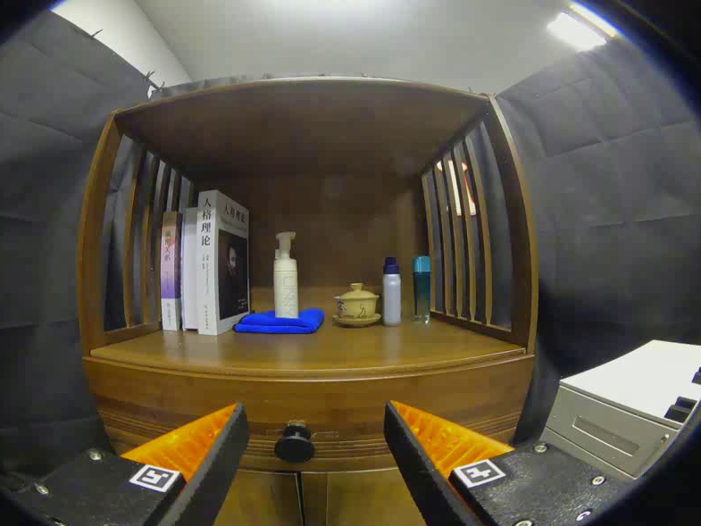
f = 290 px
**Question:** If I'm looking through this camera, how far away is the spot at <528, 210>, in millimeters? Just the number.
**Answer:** 295

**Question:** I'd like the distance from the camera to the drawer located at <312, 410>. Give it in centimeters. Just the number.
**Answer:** 24.2

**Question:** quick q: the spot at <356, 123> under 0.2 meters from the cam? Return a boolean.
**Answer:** false

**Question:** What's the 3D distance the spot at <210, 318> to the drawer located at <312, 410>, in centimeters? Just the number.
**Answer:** 25.5

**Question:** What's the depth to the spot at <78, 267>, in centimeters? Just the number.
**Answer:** 22.6

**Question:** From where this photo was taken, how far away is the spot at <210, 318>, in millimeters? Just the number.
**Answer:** 408

